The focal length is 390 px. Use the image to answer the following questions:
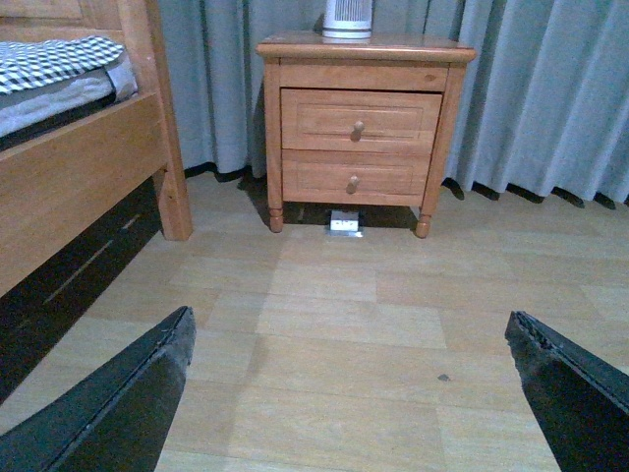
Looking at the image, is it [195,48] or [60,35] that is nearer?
[60,35]

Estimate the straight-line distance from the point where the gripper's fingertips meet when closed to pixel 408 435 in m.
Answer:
0.60

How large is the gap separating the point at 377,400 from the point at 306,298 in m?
0.30

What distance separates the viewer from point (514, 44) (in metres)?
1.07

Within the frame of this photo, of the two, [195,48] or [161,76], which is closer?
[161,76]

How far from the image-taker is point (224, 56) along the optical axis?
1.13m

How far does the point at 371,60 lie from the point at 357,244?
18.50 inches

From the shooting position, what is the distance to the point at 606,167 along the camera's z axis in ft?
4.19

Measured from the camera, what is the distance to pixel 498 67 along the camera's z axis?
108.1cm

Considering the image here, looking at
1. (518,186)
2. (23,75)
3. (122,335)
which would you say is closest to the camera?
(23,75)

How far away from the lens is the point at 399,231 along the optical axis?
1156mm

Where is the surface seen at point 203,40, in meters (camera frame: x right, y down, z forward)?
(-0.325, -0.591, 1.147)

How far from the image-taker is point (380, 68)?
2.872 ft

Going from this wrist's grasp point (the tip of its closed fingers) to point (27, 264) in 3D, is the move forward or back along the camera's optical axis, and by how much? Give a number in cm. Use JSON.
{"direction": "forward", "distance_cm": 45.0}

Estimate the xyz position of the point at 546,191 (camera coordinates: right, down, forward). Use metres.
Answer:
(0.765, -0.166, 1.280)

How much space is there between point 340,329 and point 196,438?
1.119 feet

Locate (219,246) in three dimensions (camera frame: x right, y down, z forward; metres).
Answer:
(-0.260, 0.013, 1.079)

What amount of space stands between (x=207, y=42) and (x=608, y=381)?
1.27 meters

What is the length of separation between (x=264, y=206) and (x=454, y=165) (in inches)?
25.57

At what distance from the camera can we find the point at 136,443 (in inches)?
2.97

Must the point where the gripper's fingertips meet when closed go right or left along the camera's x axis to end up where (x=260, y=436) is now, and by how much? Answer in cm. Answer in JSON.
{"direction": "left", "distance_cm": 9.2}

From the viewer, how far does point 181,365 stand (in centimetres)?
9.2

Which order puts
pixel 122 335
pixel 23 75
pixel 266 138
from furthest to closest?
1. pixel 266 138
2. pixel 122 335
3. pixel 23 75

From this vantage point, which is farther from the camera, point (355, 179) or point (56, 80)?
point (355, 179)

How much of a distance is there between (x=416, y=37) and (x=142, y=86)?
66.9cm

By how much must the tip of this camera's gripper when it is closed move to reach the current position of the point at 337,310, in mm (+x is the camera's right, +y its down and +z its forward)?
(43, 130, 765)

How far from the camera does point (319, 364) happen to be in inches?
28.90
